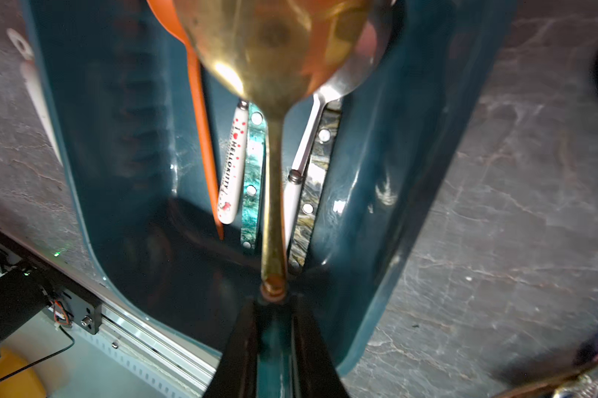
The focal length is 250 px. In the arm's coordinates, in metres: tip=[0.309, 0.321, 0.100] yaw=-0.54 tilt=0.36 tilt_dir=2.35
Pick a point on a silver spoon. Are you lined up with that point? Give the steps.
Silver spoon: pixel (364, 59)
Where the gripper would land: (314, 217)
Offset right in the picture ≈ 0.020 m
Offset up in the picture ≈ 0.084 m
Picture right, in the arm's axes = (cos(yaw), sin(yaw)) = (cos(-0.54), sin(-0.54)) = (0.858, -0.514)
Picture up, in the arm's axes = (-sin(yaw), cos(yaw)) = (0.514, 0.858)
Move = offset right × picture right + offset up × picture up = 0.020 × (0.858, -0.514) + 0.084 × (0.514, 0.858) = (0.060, 0.062) m
New position = tip + move = (0.309, 0.321) + (0.060, 0.062) = (0.369, 0.383) m
Length of the move = √(0.060² + 0.062²) = 0.086 m
Lined up (within 0.02 m)? 0.086 ≥ 0.02, so no
